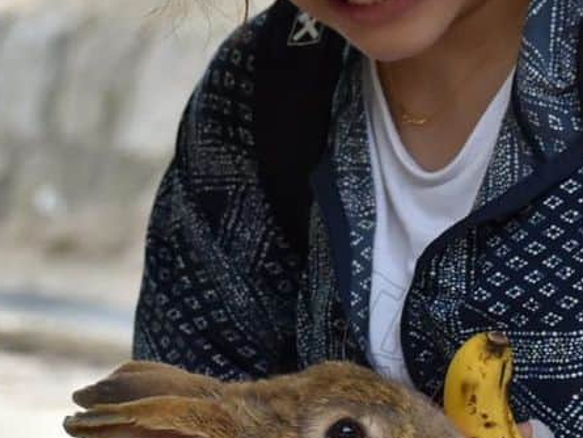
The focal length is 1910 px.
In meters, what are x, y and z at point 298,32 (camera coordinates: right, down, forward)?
(0.01, -0.27, 2.74)

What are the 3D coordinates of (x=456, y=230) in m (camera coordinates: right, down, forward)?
(0.21, 0.01, 2.38)

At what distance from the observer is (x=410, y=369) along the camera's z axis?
2.54 m

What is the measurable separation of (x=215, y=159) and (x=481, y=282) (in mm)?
549

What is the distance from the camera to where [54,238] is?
33.6 feet

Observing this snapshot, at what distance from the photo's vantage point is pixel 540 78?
7.71 feet

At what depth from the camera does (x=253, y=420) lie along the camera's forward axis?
2472 mm

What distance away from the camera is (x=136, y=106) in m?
10.3

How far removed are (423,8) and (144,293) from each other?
2.37ft

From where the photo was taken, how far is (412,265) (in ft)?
8.21

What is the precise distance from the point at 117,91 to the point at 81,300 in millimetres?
1628

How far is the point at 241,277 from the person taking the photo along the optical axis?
9.03 feet

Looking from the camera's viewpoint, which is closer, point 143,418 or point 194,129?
point 143,418

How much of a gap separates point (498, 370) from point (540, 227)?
0.18m

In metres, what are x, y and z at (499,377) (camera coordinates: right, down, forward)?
(0.25, 0.19, 2.33)

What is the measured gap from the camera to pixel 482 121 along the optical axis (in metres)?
2.46

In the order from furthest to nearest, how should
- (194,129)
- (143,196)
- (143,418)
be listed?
(143,196), (194,129), (143,418)

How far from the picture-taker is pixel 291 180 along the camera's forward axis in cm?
267

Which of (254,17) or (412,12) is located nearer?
(412,12)

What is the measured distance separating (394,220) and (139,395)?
442mm

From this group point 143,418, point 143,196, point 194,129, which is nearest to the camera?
point 143,418

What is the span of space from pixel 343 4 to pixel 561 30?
0.28 metres

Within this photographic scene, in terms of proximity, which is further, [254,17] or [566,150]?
[254,17]
